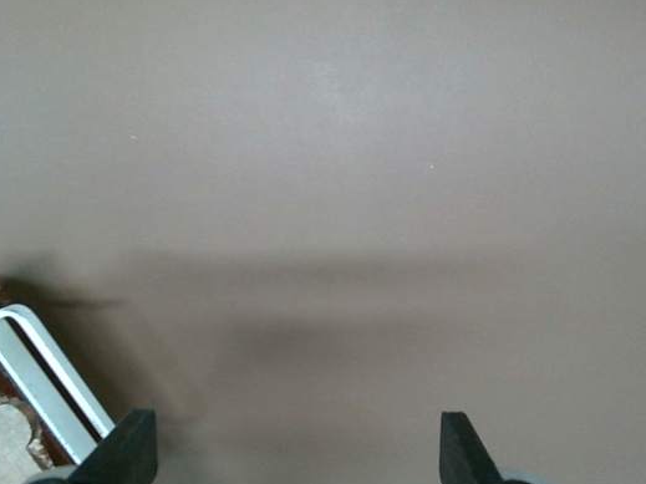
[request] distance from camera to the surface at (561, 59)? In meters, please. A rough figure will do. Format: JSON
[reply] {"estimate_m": 0.50}
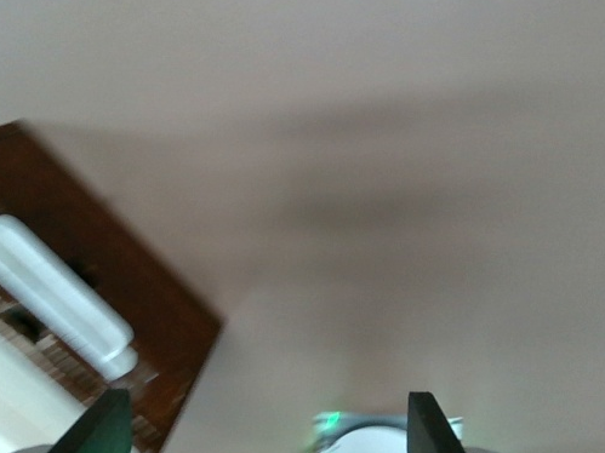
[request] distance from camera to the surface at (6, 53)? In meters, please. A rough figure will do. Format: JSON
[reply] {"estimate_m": 0.51}
